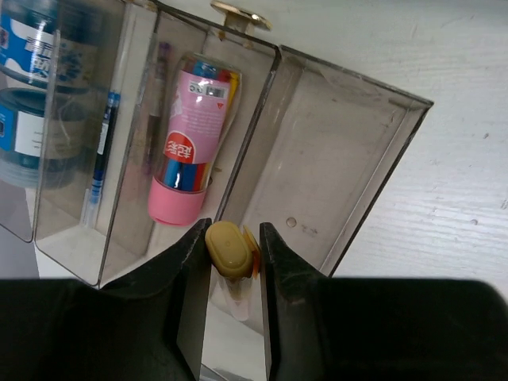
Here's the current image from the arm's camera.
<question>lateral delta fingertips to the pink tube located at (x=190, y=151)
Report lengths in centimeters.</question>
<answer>Best guess: 3.5 cm left.</answer>
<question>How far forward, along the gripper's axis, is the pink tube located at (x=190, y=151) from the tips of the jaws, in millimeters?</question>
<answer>Still 80 mm.</answer>
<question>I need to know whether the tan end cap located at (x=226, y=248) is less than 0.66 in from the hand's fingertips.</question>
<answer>no</answer>
